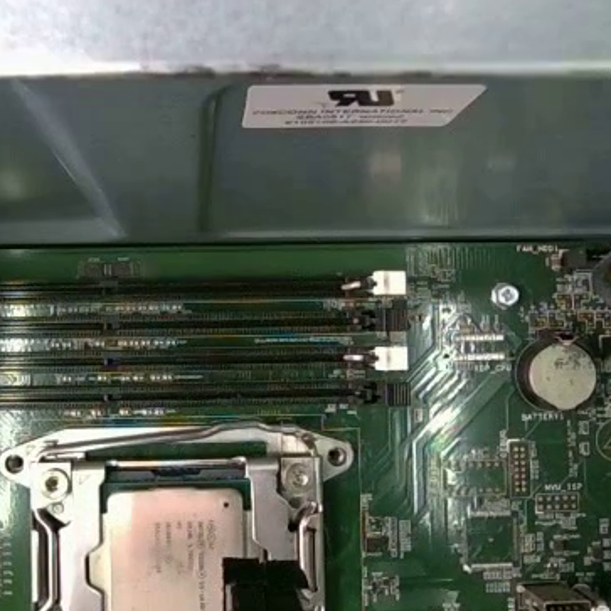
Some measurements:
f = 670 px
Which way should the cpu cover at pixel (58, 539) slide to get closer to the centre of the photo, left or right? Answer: right
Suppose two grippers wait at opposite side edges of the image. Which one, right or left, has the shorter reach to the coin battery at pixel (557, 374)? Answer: right
